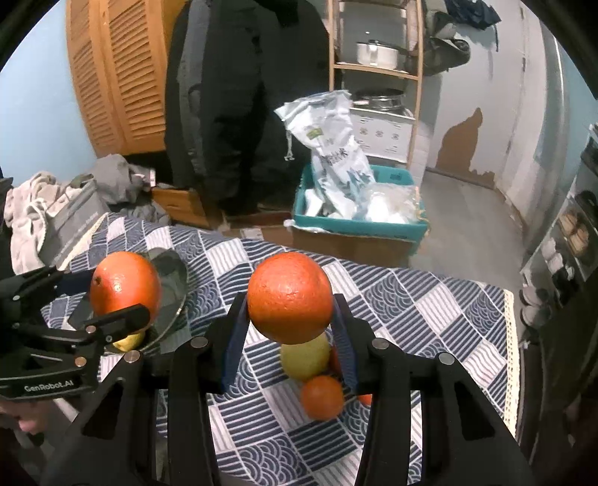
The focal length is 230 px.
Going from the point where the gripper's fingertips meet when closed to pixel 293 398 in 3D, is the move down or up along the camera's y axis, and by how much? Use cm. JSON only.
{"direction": "down", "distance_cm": 19.0}

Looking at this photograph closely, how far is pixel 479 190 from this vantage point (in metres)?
1.252

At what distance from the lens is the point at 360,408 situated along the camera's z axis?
25.8 centimetres

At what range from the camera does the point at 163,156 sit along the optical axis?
3.168 ft

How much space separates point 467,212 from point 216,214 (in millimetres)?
1428

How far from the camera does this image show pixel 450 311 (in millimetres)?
334

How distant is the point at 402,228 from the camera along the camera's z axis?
52.7 cm

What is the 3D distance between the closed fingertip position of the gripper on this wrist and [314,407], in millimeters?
196

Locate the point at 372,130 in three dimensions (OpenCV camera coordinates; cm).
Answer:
(27.0, -36.1, 65.3)

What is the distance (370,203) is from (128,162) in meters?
1.139

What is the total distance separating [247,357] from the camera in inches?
12.59

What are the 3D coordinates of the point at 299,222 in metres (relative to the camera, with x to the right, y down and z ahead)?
(0.026, -0.048, 0.581)

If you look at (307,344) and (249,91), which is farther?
(249,91)

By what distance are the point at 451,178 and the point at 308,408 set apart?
176.4 centimetres

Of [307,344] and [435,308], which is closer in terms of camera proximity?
[307,344]

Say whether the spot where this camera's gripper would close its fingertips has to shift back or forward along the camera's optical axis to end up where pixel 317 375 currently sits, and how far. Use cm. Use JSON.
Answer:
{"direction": "forward", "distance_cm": 14.6}

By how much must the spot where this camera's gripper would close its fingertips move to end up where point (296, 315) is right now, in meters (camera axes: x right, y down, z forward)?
(0.002, -0.005, -0.033)

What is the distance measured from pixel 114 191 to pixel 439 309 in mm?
1142

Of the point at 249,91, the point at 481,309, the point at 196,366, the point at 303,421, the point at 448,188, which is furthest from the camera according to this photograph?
the point at 448,188

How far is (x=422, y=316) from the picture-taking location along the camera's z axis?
342 millimetres

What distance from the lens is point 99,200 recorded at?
588 mm

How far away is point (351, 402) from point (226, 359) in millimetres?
299

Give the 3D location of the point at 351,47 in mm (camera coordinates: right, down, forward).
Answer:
(243, -758, 638)

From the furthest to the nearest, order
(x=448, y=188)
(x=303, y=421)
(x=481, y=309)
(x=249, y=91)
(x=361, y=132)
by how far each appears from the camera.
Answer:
(x=448, y=188), (x=361, y=132), (x=249, y=91), (x=481, y=309), (x=303, y=421)

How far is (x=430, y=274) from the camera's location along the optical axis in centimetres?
37.7

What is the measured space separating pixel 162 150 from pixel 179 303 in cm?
70.4
